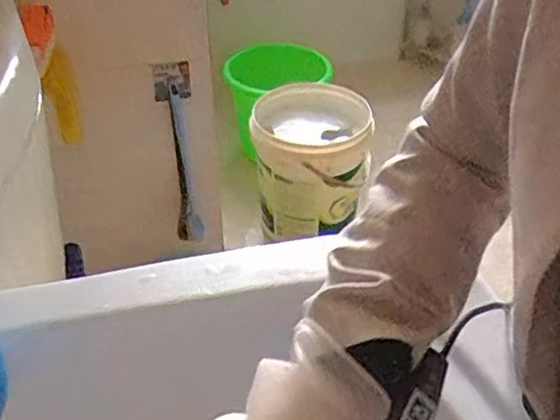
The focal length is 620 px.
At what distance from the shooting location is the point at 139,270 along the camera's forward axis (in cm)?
51.8

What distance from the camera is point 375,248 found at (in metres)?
0.351

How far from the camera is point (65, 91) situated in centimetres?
112.4

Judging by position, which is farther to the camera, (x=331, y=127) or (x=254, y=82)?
(x=254, y=82)

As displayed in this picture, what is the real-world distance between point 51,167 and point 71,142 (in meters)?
0.073

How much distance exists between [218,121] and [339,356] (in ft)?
4.680

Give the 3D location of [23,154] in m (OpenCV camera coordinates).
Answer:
(-0.485, -0.106, 1.182)

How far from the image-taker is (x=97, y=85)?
1195mm

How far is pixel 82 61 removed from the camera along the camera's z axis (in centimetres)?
110.1

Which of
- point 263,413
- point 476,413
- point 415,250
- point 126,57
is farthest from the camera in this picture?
point 126,57

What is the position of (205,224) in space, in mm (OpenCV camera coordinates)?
(-214, 42, 1795)

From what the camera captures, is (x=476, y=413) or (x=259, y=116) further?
(x=259, y=116)

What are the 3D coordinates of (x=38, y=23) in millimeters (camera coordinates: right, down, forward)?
(-423, -326, 1090)

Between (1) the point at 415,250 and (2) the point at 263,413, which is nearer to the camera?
(2) the point at 263,413

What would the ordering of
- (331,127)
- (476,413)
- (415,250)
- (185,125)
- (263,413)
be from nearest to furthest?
(263,413), (415,250), (476,413), (185,125), (331,127)

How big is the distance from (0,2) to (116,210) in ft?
2.261

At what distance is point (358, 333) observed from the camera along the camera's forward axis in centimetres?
32.3

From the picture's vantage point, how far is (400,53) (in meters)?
2.851

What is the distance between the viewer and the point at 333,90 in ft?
5.675

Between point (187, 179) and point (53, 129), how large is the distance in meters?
0.507

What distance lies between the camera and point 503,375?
1.465 feet

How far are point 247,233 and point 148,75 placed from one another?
0.712m

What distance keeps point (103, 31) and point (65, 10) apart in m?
0.148
